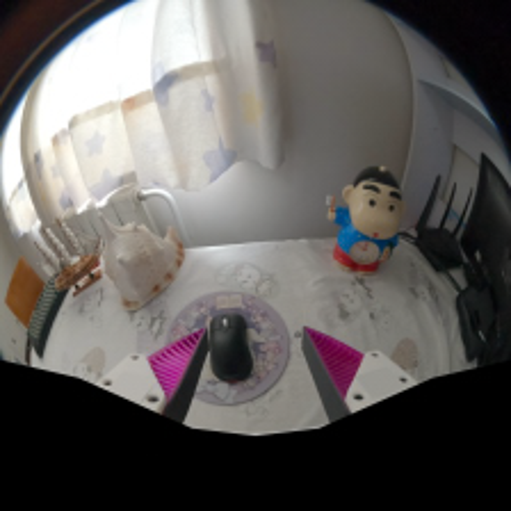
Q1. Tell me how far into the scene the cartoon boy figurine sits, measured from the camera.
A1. The cartoon boy figurine sits about 288 mm away.

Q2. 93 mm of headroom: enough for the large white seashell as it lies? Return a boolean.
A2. false

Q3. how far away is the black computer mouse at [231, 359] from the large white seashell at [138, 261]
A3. I get 246 mm.

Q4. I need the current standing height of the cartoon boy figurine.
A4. I'd say 219 mm.

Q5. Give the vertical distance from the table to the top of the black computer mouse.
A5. It reaches 42 mm.

